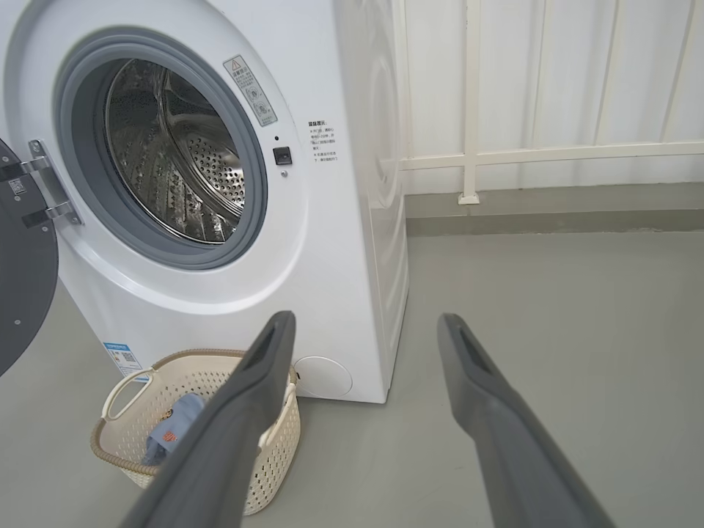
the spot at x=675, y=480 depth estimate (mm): 457
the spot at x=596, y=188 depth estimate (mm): 1182
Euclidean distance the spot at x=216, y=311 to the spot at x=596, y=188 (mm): 1224
